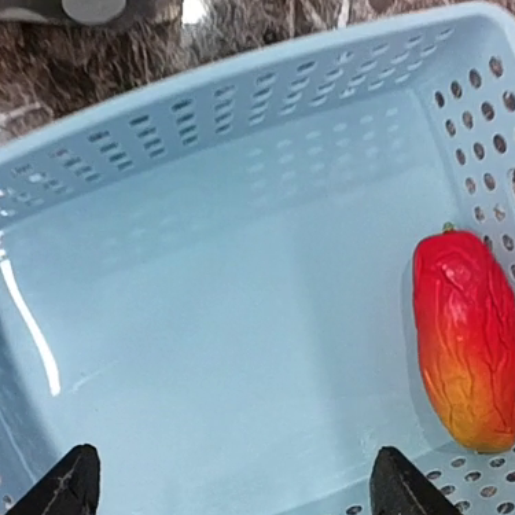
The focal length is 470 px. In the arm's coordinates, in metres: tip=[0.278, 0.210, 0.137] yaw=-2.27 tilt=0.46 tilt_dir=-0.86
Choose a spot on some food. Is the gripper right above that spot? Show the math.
Food: at (462, 298)
Spot straight below the gripper: (215, 344)
Error right in the image ≈ 0.105 m
Error up in the image ≈ 0.024 m
Image right, in the arm's axes = (cos(yaw), sin(yaw)) = (cos(-2.27), sin(-2.27)) = (-0.644, -0.765)
Image up, in the arm's axes = (-sin(yaw), cos(yaw)) = (0.765, -0.644)
Move = error right * image right + error up * image up = 0.105 * (-0.644, -0.765) + 0.024 * (0.765, -0.644) = (-0.049, -0.096) m
Goal = tip + move = (0.278, 0.210) + (-0.049, -0.096) = (0.229, 0.114) m
Distance to move = sqrt((-0.049)^2 + (-0.096)^2) = 0.108 m
Lined up (within 0.02 m)? 0.108 >= 0.02, so no
